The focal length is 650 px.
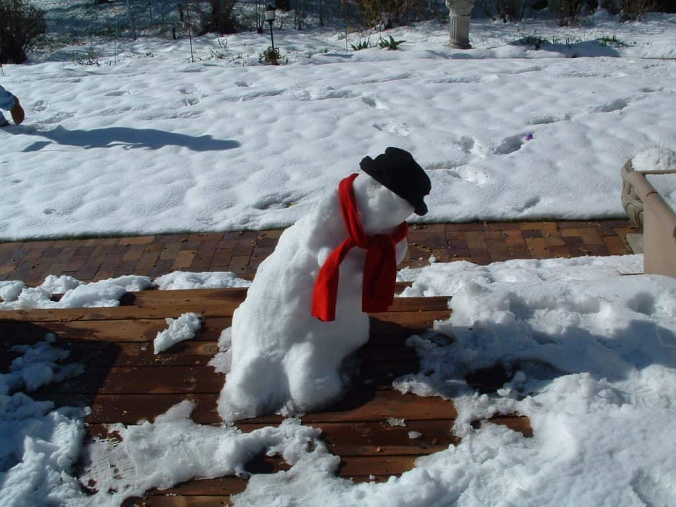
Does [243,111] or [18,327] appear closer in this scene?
[18,327]

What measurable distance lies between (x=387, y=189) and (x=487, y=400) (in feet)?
2.85

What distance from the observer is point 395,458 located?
2.20 m

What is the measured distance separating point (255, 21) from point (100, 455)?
11.5m

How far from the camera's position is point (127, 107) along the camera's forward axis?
24.9ft

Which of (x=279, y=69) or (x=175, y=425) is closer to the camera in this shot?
(x=175, y=425)

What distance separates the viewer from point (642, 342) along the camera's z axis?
2623 mm

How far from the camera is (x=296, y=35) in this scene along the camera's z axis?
37.8 ft

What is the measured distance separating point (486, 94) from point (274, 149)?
2.60 meters

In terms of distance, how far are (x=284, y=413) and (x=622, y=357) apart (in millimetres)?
1355

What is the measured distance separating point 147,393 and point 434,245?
8.02ft

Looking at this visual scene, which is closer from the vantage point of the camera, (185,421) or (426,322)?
(185,421)

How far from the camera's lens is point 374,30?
1139 centimetres

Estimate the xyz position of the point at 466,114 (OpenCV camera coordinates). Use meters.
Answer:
(1.33, -1.44, 6.71)

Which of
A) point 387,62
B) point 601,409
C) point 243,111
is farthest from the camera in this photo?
point 387,62

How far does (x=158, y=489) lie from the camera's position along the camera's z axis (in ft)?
6.99

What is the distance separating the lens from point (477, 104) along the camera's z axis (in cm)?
697

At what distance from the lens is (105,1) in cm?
1585

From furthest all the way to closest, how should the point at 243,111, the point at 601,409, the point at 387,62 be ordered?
the point at 387,62
the point at 243,111
the point at 601,409

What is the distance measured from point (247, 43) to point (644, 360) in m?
9.47

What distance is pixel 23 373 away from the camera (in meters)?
2.76

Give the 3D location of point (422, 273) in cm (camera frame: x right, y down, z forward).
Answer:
(53, 13, 405)

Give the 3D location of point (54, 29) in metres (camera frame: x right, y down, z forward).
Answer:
(-6.18, -4.88, 14.09)
